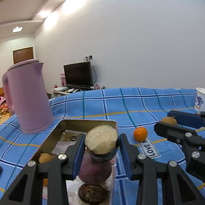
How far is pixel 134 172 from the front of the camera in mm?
62

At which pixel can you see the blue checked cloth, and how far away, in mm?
(123, 104), 403 mm

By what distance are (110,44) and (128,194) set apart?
1749 mm

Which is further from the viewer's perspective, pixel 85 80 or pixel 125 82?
pixel 85 80

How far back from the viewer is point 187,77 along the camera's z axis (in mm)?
996

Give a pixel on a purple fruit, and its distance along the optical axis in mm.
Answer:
(95, 171), 111 mm

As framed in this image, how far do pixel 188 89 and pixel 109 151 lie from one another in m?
0.60

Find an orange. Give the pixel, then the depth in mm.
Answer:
(140, 133), 229 mm

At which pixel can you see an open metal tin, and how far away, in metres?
(88, 121), 0.261 metres

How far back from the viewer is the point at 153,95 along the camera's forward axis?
0.42m

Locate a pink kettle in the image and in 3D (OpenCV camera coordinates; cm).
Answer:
(27,95), at (-22.0, -2.4, 25.5)

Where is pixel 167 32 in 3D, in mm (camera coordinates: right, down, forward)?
(821, -920, 949)

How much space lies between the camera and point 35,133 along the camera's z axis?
0.28 m

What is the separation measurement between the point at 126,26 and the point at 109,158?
66.24 inches

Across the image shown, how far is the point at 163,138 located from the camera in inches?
9.08

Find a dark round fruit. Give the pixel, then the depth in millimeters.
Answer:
[92,194], 101 millimeters

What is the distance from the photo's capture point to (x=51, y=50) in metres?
2.50

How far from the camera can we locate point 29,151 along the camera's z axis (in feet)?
0.67

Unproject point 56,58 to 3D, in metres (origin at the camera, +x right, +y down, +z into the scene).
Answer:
(-1.218, -1.194, 2.471)

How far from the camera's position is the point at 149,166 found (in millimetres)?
62

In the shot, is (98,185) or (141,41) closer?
(98,185)

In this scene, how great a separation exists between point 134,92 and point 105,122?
239mm

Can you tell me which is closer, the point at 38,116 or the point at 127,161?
the point at 127,161
